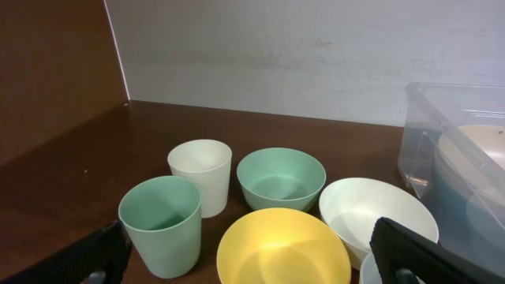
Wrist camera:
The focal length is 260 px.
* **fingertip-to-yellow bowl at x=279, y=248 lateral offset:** right: 3.0 centimeters
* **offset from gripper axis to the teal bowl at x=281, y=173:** right: 4.4 centimeters, down: 15.3 centimeters
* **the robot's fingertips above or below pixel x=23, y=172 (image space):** below
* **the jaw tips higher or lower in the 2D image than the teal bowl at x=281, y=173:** lower
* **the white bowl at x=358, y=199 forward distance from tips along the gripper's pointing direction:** 20.2 centimeters
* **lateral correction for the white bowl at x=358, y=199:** right
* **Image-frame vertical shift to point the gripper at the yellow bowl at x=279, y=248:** down
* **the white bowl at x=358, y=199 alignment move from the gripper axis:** right: 14.1 centimeters, down: 14.6 centimeters
